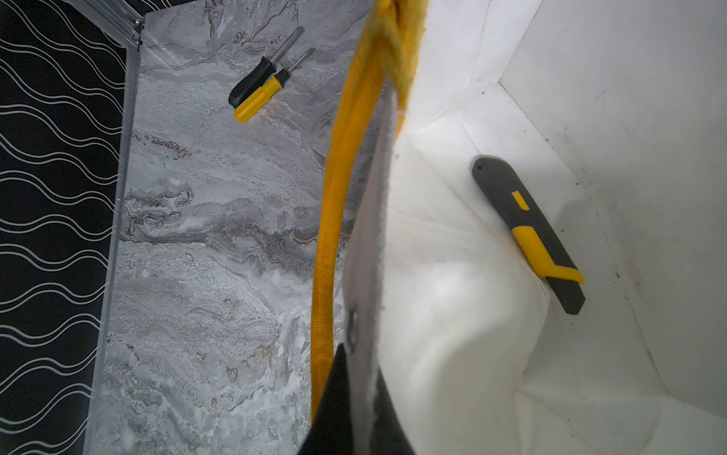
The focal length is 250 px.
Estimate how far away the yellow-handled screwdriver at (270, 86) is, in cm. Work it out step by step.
Real size ~ 14.0 cm
Edges: (236, 119), (313, 48)
Size in pixels = sqrt((313 - 236)**2 + (119 - 48)**2) = 105 px
Depth = focal length * real size / size in pixels = 250 * 14.0 / 105 = 33.3 cm
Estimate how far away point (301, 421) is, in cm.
26.7
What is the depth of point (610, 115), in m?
0.199
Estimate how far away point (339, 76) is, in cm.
34.3
